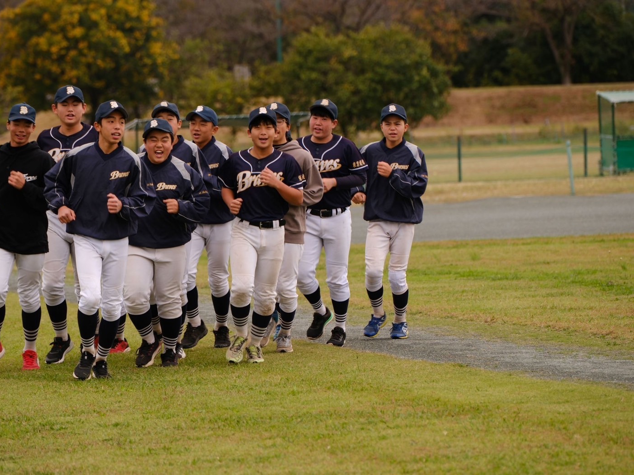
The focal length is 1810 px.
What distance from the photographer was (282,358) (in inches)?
608

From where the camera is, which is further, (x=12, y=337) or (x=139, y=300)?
(x=12, y=337)

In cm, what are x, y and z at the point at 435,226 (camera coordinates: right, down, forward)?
(247, -23, 3793)

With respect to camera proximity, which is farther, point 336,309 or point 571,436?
point 336,309

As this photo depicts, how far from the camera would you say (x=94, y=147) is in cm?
1375

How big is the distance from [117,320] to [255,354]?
61.3 inches

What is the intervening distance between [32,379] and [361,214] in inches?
1264

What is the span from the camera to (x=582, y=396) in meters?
12.0

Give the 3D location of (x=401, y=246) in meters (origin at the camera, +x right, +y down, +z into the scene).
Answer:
(0.81, 0.08, 17.33)

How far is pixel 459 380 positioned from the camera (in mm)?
13290

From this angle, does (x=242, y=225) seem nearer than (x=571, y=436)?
No

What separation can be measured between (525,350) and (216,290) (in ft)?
10.4

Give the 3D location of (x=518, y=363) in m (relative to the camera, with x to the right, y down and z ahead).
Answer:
(1.62, 1.02, 14.56)

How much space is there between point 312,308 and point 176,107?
4.46 m

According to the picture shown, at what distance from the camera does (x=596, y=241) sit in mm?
30412

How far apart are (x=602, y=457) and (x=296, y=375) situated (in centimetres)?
476

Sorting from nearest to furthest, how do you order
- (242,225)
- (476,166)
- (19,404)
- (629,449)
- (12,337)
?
(629,449) < (19,404) < (242,225) < (12,337) < (476,166)

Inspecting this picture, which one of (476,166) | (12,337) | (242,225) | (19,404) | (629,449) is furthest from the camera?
(476,166)

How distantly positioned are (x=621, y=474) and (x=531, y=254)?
19.2m

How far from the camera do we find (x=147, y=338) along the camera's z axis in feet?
49.8

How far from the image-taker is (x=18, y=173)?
14.1 meters

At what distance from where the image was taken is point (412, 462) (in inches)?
374

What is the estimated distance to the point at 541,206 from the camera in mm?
43042
